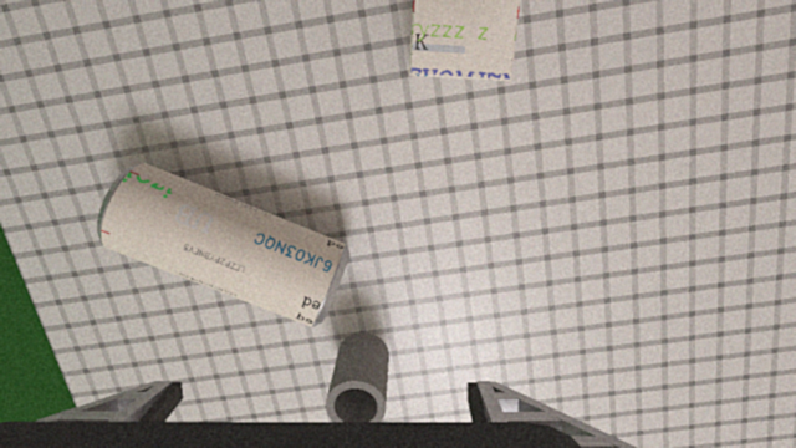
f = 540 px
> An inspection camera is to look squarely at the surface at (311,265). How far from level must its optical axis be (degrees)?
Approx. 50°
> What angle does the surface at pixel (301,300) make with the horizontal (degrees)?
Approx. 5°
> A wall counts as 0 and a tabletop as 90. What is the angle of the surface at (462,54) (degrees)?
Approx. 90°
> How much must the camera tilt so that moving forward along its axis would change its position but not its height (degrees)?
Approx. 72°
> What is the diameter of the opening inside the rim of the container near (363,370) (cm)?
Approx. 2.6 centimetres
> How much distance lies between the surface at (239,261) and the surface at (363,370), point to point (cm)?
Approx. 9.8 centimetres
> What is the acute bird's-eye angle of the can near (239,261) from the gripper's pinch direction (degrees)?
Approx. 24°
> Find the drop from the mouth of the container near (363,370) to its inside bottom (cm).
Approx. 5.4 centimetres
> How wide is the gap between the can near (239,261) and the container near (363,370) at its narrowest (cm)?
Approx. 3.0 centimetres
